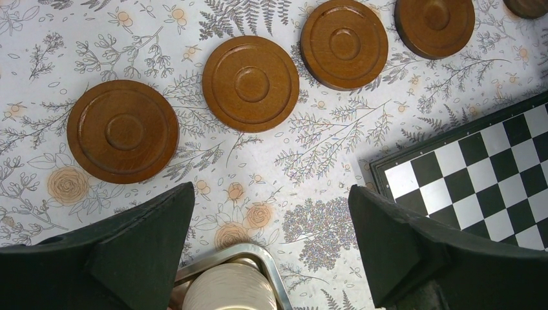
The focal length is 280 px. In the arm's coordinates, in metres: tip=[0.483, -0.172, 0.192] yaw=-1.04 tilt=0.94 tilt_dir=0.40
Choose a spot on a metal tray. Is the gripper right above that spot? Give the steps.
Metal tray: at (248, 254)
Going straight down, the gripper lands at: (246, 182)
Offset right in the image ≈ 0.001 m
Offset up in the image ≈ -0.081 m
Image right, in the arm's axes = (cos(yaw), sin(yaw)) = (cos(-1.04), sin(-1.04)) = (0.506, -0.862)
Image up, in the arm's axes = (-sin(yaw), cos(yaw)) = (0.862, 0.506)
Move = offset right · image right + offset up · image up = 0.001 · (0.506, -0.862) + (-0.081) · (0.862, 0.506) = (-0.069, -0.042) m
Goal = tip + move = (0.483, -0.172) + (-0.069, -0.042) = (0.414, -0.214) m
Length of the move = √((-0.069)² + (-0.042)²) = 0.081 m
Lined up (within 0.02 m)? 0.081 ≥ 0.02, so no
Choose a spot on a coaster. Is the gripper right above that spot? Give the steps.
Coaster: at (122, 126)
Going straight down, the gripper lands at: (246, 182)
Offset right in the image ≈ -0.133 m
Offset up in the image ≈ 0.060 m
Image right, in the arm's axes = (cos(yaw), sin(yaw)) = (cos(-1.04), sin(-1.04)) = (0.506, -0.862)
Image up, in the arm's axes = (-sin(yaw), cos(yaw)) = (0.862, 0.506)
Move = offset right · image right + offset up · image up = -0.133 · (0.506, -0.862) + 0.060 · (0.862, 0.506) = (-0.016, 0.145) m
Goal = tip + move = (0.483, -0.172) + (-0.016, 0.145) = (0.467, -0.027) m
Length of the move = √((-0.016)² + 0.145²) = 0.146 m
Lined up (within 0.02 m)? 0.146 ≥ 0.02, so no
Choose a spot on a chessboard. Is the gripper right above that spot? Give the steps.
Chessboard: at (466, 177)
Going straight down, the gripper lands at: (246, 182)
Offset right in the image ≈ 0.274 m
Offset up in the image ≈ 0.004 m
Image right, in the arm's axes = (cos(yaw), sin(yaw)) = (cos(-1.04), sin(-1.04)) = (0.506, -0.862)
Image up, in the arm's axes = (-sin(yaw), cos(yaw)) = (0.862, 0.506)
Move = offset right · image right + offset up · image up = 0.274 · (0.506, -0.862) + 0.004 · (0.862, 0.506) = (0.142, -0.234) m
Goal = tip + move = (0.483, -0.172) + (0.142, -0.234) = (0.625, -0.406) m
Length of the move = √(0.142² + (-0.234)²) = 0.274 m
Lined up (within 0.02 m)? 0.274 ≥ 0.02, so no
